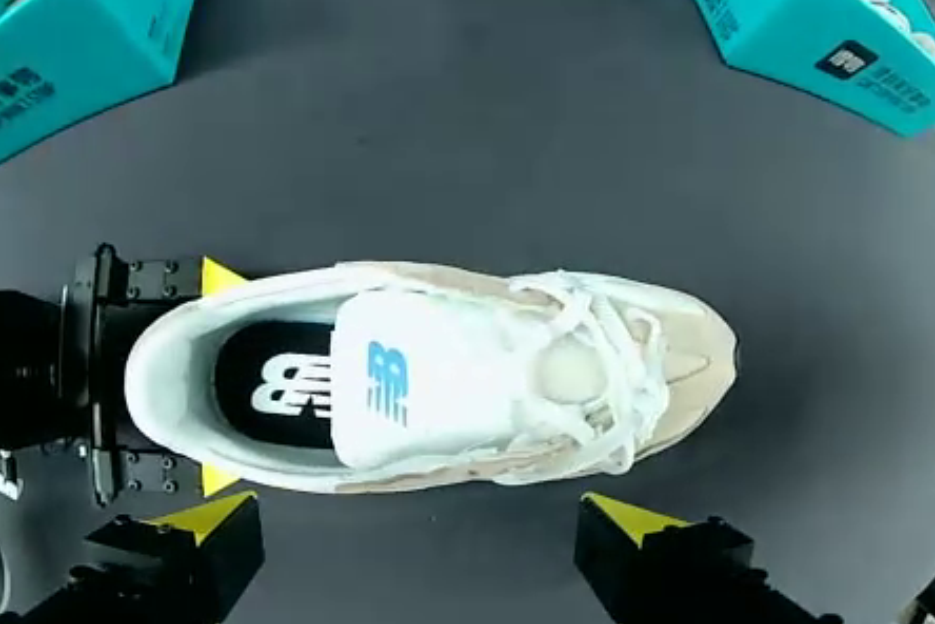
> Turn this photo 90° to the right: does the dark insole end up below or above the white tongue?
above
> If the dark insole and the white tongue swapped places, would the dark insole end up farther left in the picture?
no
